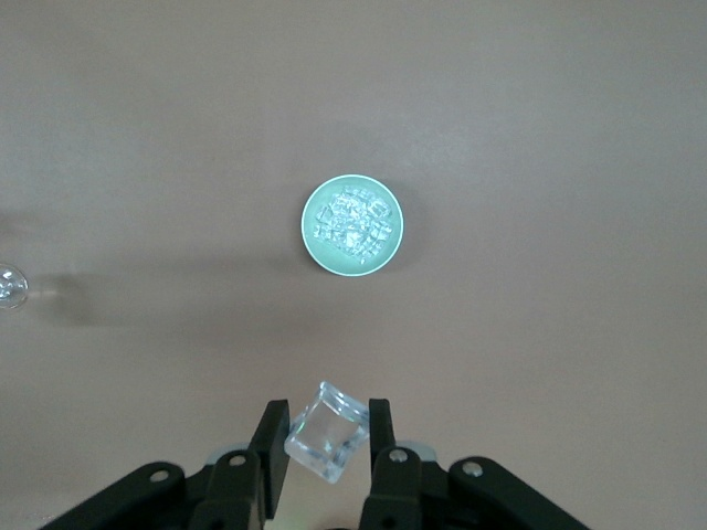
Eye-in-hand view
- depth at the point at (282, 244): 0.618 m
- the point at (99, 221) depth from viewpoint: 0.614 m
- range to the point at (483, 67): 0.573 m
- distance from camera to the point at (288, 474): 0.679 m
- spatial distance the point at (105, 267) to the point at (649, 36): 0.822 m
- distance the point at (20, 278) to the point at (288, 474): 0.503 m
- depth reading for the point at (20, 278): 0.628 m
